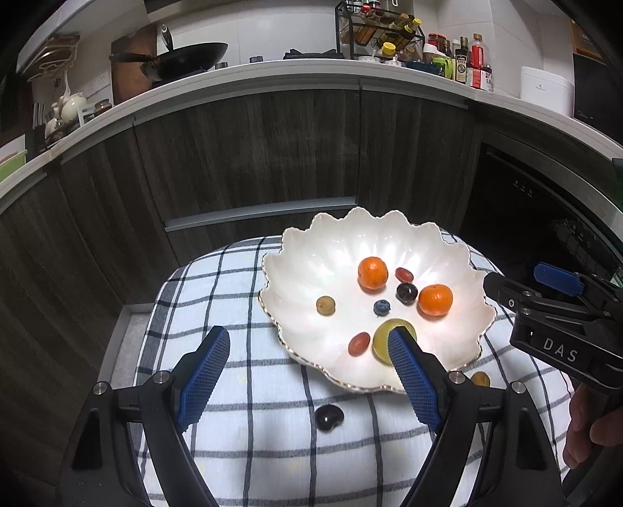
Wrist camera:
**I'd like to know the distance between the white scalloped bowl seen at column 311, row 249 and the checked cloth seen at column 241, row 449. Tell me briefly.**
Around 272 mm, point to point.

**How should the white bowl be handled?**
Keep it level and grip it gently, so the fruit doesn't roll out and the rim doesn't chip.

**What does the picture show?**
Black grippers with blue pads are in front of a white scalloped bowl of small fruits on a checked cloth, in a kitchen with dark wood cabinets.

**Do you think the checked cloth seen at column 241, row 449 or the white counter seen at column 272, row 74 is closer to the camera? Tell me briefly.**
That would be the checked cloth.

